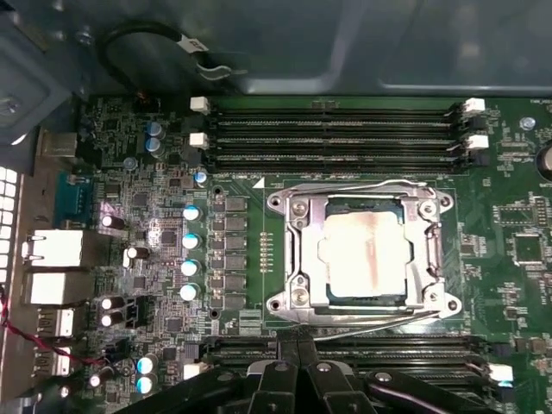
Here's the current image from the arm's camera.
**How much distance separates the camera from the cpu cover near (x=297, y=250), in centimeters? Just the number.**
18.0

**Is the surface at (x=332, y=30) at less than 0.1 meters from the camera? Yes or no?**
No

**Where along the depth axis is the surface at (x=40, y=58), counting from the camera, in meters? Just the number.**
0.127

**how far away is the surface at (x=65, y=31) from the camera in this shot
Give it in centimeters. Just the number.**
13.8

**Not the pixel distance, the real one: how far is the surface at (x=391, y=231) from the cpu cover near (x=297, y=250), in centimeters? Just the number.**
5.0

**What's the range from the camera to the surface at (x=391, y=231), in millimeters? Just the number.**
179

